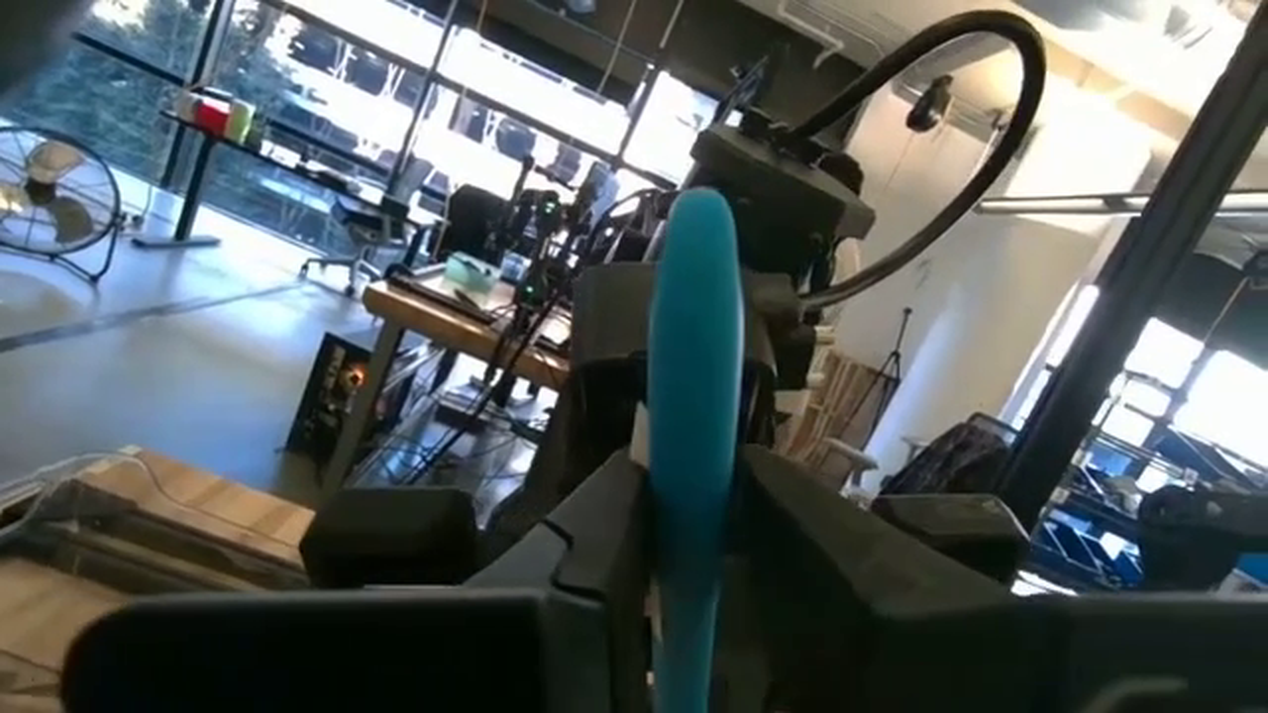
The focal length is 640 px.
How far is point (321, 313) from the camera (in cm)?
393.6
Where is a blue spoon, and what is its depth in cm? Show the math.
Pixel: (694, 377)
Endpoints: (648, 449), (735, 452)
Size in the image = √((735 - 648)² + (452 - 449)²) = 87 px
Real size ≈ 1.2 cm
Distance from the camera = focal length · real size / size in the image = 640 · 1.2 / 87 = 8.8 cm
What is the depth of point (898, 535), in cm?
7.2
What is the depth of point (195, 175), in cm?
393.7
